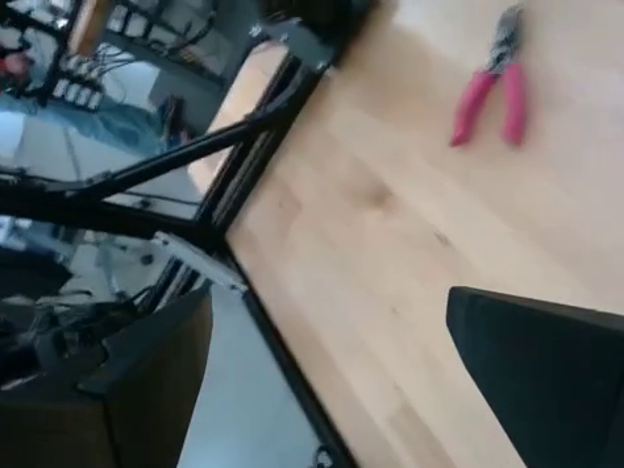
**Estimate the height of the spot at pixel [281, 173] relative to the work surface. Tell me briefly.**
It's 0.0 in up.

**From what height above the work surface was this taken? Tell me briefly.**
It's 15.5 in up.

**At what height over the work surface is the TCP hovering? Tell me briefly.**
I'd estimate 12.1 in.

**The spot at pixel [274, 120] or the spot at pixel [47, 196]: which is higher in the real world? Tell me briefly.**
The spot at pixel [47, 196] is higher.

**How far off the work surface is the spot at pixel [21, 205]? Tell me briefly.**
Its height is 10.9 in.

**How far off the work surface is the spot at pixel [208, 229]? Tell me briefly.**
Its height is 0.9 in.

